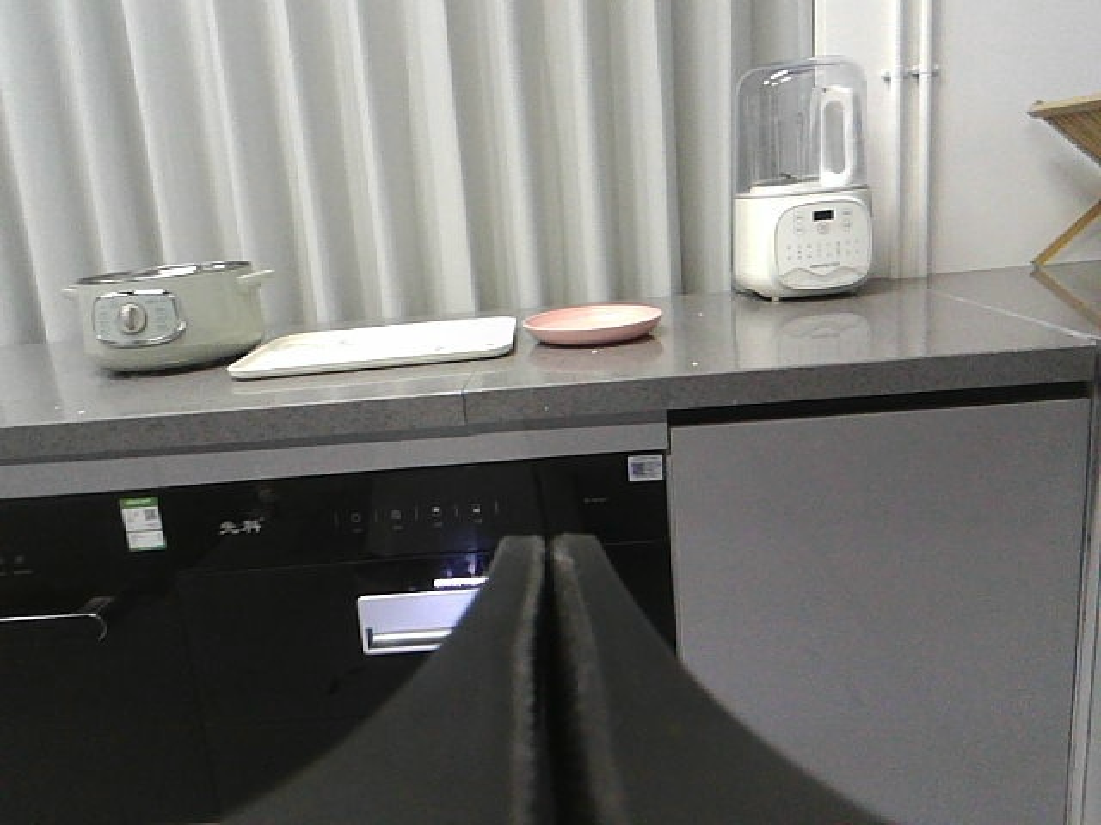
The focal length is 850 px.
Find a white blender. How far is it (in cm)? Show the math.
Location: (800, 188)
Edges: (802, 61), (802, 296)
Size in pixels = 296 - 61 = 235 px
Actual size ~ 36.1 cm
Distance from the camera = focal length * actual size / size in pixels = 850 * 36.1 / 235 = 130.6 cm
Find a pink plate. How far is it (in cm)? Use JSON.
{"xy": [582, 330], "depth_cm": 110.9}
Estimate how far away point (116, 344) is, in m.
1.162
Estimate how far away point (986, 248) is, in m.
1.512
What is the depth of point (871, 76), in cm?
145.5
